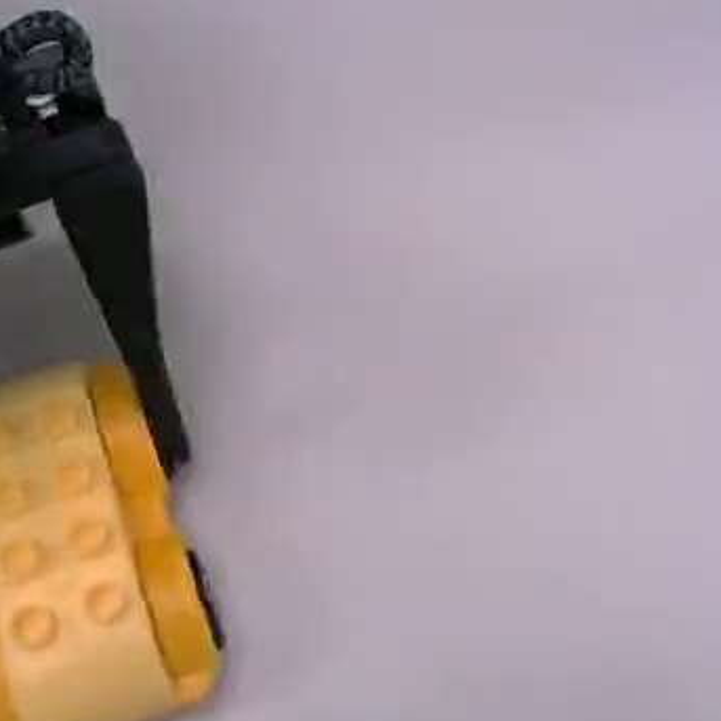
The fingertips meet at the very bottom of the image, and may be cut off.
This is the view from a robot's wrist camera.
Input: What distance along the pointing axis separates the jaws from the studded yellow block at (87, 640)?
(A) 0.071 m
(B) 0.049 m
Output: (A)
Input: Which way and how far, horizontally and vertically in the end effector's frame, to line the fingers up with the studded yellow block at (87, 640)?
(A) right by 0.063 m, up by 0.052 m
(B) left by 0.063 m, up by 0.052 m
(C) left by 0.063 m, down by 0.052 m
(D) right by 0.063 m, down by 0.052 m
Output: (C)
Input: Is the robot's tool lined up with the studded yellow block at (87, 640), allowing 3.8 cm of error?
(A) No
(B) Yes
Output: (A)
